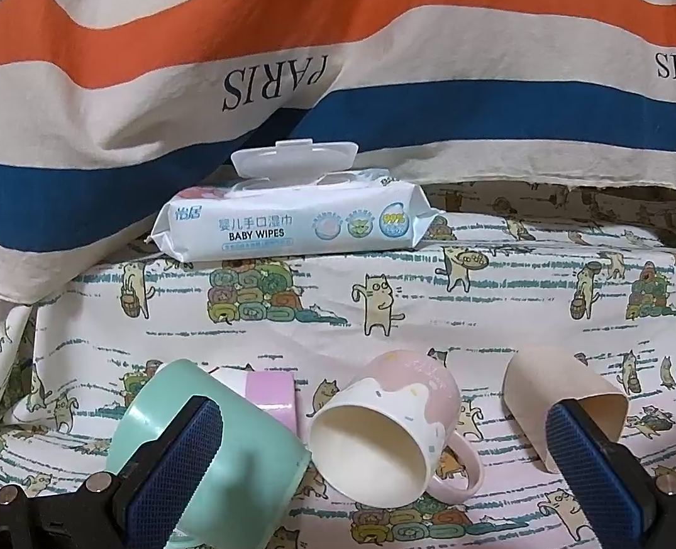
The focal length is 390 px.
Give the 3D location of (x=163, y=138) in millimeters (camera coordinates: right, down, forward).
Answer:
(-135, -103, 261)

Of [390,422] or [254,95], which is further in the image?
[254,95]

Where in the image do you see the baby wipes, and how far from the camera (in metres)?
(295,227), 0.275 metres

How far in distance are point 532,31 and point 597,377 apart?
1.099 feet

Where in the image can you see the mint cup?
[251, 472]

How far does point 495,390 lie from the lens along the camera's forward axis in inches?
12.86

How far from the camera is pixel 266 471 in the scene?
0.164 metres

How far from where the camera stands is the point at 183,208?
0.265 meters

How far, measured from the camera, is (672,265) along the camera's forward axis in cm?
31.1

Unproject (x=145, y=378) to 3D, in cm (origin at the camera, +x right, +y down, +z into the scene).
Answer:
(-17.3, 8.9, 30.4)

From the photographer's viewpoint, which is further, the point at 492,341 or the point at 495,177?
the point at 495,177

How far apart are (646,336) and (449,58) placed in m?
0.365

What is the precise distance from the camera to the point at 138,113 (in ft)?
0.767

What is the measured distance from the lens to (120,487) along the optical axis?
0.215 ft

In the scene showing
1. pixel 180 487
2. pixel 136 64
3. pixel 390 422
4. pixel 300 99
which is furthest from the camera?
pixel 300 99

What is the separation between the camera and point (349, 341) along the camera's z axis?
0.311 metres

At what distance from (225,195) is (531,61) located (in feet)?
1.040

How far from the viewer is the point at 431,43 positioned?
0.305 metres

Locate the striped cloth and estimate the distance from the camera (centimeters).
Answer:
(358, 13), 32.8 centimeters

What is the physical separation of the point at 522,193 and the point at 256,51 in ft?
1.181
